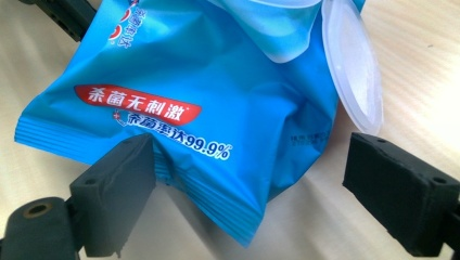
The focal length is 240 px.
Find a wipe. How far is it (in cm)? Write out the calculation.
Position in the image: (169, 76)
Endpoints: (83, 40), (322, 149)
Size in the image = √((322 - 83)² + (149 - 40)²) = 263 px
Actual size ≈ 11.0 cm
Distance from the camera = focal length × actual size / size in the image = 240 × 11.0 / 263 = 10.0 cm
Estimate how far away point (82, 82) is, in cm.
9.2
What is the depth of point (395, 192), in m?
0.071
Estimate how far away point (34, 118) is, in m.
0.093
